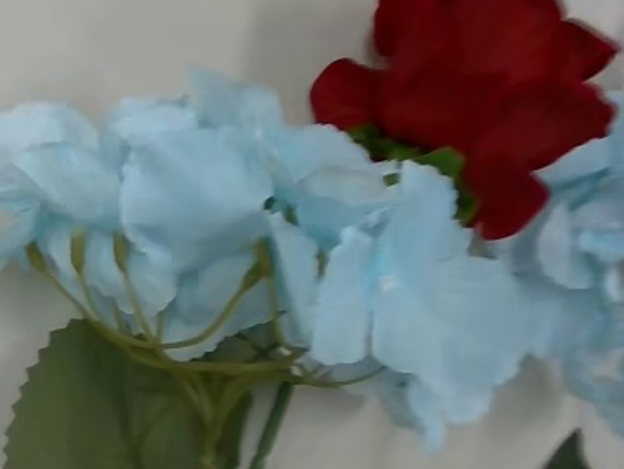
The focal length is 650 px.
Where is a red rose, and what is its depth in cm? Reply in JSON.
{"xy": [476, 99], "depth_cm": 21.0}
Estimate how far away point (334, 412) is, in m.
0.27
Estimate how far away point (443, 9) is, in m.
0.21
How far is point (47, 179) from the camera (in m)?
0.18
